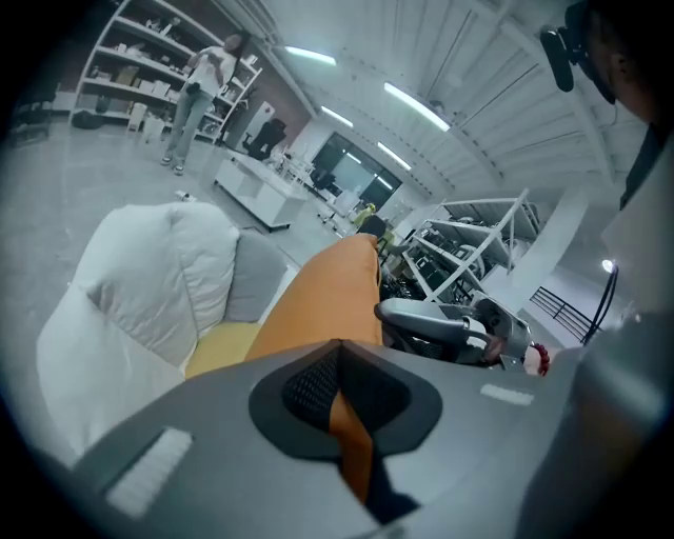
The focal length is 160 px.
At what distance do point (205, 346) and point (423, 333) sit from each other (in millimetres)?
577

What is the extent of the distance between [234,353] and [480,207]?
9.206 ft

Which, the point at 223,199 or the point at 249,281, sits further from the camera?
the point at 223,199

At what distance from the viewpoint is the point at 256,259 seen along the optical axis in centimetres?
51.9

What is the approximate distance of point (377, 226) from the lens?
8.900 ft

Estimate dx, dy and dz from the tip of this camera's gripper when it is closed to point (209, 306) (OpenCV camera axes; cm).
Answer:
(-39.6, 6.9, 27.9)

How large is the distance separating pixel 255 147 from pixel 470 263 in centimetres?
371.5

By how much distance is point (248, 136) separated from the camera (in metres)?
2.298

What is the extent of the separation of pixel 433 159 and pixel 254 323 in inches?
192.98

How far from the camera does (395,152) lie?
4.211m

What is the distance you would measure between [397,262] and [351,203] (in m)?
1.600

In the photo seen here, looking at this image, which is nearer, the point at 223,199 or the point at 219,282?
the point at 219,282

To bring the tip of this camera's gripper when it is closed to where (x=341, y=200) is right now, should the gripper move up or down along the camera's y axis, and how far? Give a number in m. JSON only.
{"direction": "up", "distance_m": 1.487}

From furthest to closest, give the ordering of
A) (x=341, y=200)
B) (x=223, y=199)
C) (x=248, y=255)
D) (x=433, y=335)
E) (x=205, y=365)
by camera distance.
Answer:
1. (x=341, y=200)
2. (x=223, y=199)
3. (x=248, y=255)
4. (x=205, y=365)
5. (x=433, y=335)

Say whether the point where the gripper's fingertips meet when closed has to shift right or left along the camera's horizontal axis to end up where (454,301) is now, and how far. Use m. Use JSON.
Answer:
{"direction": "right", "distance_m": 1.254}

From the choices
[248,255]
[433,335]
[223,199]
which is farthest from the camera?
[223,199]

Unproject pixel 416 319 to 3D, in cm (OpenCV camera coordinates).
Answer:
(6.1, 4.3, 11.6)

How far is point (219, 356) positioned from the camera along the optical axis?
37.5 cm

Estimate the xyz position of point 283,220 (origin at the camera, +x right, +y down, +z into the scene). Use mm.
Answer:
(-595, -484, 1615)

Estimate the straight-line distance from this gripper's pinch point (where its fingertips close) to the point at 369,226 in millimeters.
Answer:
2787

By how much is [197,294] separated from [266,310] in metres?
0.272

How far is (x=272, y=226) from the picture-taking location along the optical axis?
147.1cm

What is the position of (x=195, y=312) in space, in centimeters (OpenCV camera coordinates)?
(-40.9, 13.2, 35.2)

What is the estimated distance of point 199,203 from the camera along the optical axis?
13.36 inches

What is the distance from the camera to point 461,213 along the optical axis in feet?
7.637

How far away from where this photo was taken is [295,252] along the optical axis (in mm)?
1592

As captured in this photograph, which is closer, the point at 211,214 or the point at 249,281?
the point at 211,214
